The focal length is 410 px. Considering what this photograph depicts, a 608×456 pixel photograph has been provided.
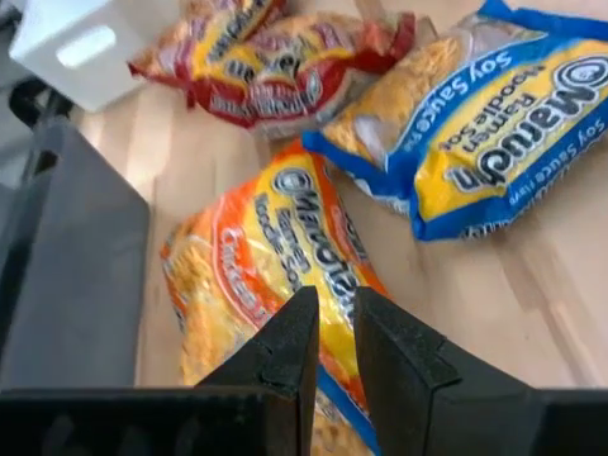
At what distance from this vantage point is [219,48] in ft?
1.054

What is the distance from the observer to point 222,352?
0.194 meters

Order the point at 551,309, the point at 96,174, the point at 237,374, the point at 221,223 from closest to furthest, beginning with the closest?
the point at 237,374
the point at 551,309
the point at 221,223
the point at 96,174

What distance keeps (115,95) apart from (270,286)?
31.3 centimetres

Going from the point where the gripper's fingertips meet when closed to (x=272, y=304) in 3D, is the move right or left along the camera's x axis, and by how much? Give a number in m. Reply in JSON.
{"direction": "left", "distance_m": 0.023}

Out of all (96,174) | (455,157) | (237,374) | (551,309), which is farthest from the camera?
(96,174)

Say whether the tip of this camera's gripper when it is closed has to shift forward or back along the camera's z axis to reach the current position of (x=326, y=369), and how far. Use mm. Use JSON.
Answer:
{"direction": "forward", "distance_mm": 65}

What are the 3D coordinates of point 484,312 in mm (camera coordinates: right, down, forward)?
(80, 37, 182)

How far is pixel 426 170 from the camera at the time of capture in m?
0.193

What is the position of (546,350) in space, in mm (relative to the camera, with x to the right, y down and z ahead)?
(98, 49, 165)

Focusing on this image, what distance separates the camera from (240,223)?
0.216 metres

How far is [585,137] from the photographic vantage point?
17.4 cm

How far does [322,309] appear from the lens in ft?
0.609

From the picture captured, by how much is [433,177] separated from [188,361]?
148 millimetres

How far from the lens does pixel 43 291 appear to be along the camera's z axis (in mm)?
198

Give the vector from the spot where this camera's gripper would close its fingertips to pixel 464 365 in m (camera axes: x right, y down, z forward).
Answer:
(0.016, 0.001, -0.045)

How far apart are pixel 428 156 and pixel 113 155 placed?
28.7 cm

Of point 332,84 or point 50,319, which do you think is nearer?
point 50,319

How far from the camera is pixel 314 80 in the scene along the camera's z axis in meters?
0.236

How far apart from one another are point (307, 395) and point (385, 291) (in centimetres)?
12.8

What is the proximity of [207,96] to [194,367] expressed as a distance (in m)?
0.165

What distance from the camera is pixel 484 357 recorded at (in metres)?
0.173

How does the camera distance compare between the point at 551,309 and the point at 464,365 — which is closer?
the point at 464,365

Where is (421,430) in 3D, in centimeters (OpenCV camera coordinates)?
(1.8, 3.1, 6.2)

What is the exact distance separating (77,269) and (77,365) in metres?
0.051

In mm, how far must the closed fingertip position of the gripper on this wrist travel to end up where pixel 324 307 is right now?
78

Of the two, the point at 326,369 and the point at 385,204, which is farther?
the point at 385,204
